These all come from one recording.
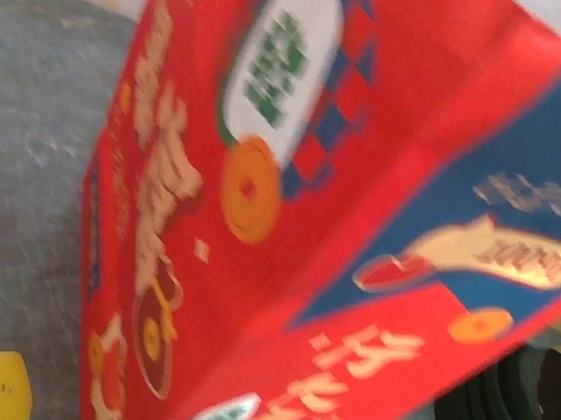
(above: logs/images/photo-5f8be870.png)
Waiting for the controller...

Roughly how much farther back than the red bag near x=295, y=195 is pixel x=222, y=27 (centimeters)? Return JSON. {"answer_cm": 3.7}
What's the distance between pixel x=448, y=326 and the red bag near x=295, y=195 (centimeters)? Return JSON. {"answer_cm": 8.6}
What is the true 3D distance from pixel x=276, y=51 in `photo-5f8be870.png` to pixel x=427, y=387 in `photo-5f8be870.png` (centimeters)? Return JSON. {"answer_cm": 14.8}
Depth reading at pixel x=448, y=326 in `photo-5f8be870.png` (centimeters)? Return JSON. {"answer_cm": 17.2}
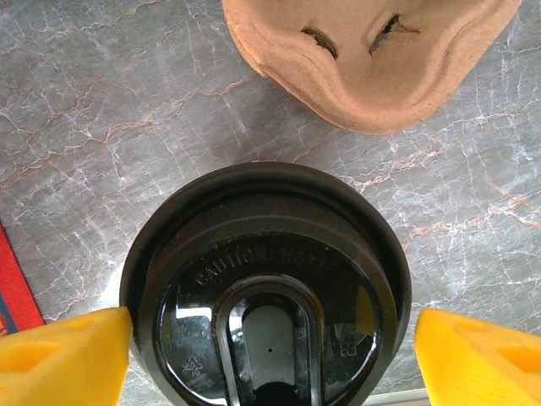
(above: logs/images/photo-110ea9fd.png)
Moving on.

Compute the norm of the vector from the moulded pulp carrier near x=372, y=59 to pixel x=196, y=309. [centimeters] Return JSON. {"answer_cm": 14.4}
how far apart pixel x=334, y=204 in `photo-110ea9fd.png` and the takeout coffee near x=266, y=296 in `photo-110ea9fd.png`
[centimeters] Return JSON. {"answer_cm": 3.2}
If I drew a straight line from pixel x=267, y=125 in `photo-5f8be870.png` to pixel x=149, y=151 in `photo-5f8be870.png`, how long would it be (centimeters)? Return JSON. {"answer_cm": 9.9}
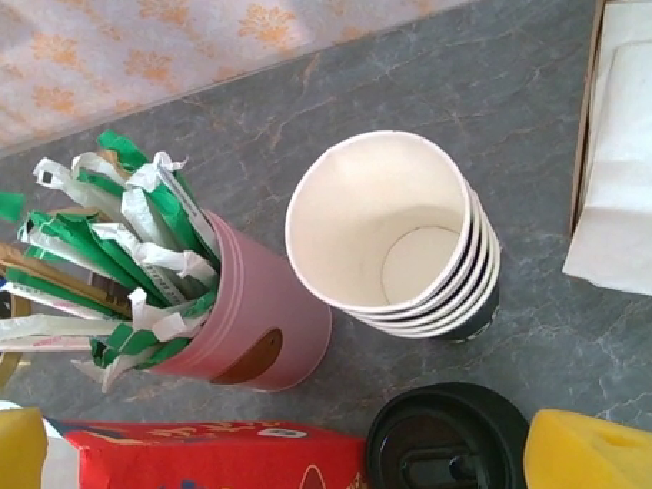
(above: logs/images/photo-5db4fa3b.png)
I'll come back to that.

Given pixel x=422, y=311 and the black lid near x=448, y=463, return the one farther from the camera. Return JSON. {"answer": "black lid near x=448, y=463"}
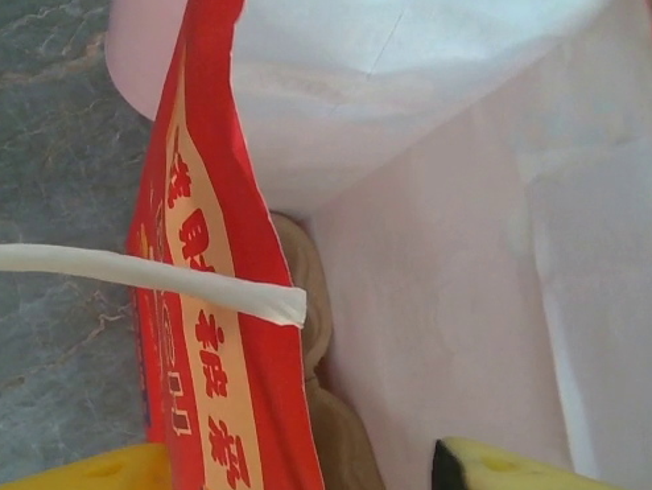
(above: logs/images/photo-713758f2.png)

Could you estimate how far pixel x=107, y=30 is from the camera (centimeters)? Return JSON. {"answer_cm": 34.1}
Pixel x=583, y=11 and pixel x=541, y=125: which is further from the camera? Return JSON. {"answer": "pixel x=541, y=125"}
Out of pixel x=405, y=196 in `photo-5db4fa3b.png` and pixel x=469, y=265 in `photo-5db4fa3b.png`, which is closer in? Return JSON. {"answer": "pixel x=469, y=265 in `photo-5db4fa3b.png`"}
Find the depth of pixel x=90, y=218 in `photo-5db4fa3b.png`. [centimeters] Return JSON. {"answer_cm": 28.3}
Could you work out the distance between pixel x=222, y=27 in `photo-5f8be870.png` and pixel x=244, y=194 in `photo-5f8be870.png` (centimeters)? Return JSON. {"answer_cm": 5.5}
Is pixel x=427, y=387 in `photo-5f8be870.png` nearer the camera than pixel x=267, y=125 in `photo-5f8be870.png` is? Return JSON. {"answer": false}
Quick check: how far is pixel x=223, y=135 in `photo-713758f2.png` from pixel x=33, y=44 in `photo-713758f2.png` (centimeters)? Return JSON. {"answer_cm": 31.4}
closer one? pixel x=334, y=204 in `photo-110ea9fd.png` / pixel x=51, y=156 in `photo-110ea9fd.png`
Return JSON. {"answer": "pixel x=334, y=204 in `photo-110ea9fd.png`"}
